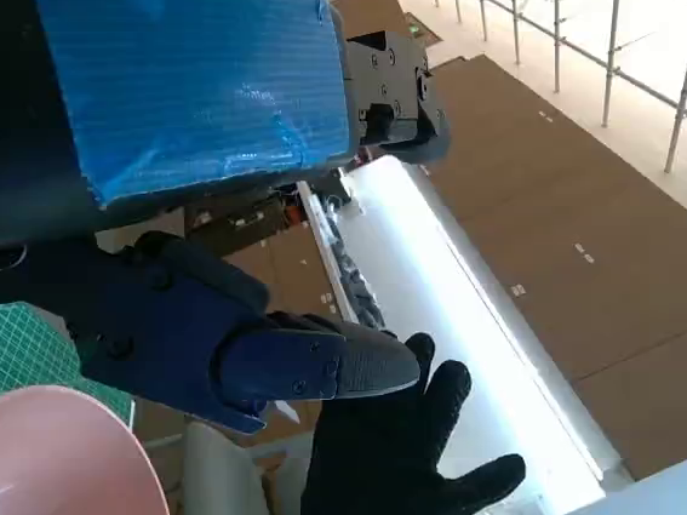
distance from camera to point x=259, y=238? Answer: Somewhere near 2.72 metres.
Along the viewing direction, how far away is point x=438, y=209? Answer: 2.59 metres from the camera.
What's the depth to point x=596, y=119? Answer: Estimated at 2.91 metres.
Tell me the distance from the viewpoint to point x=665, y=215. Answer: Looks like 2.00 metres.
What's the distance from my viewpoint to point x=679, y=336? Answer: Its depth is about 1.67 metres.
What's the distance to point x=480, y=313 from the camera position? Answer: Depth: 2.21 metres.
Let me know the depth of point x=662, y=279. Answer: The depth is 1.82 metres.
